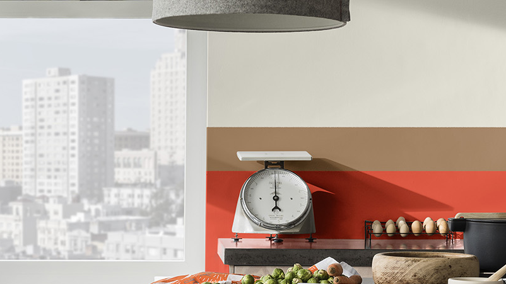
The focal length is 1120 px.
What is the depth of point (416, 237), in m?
4.430
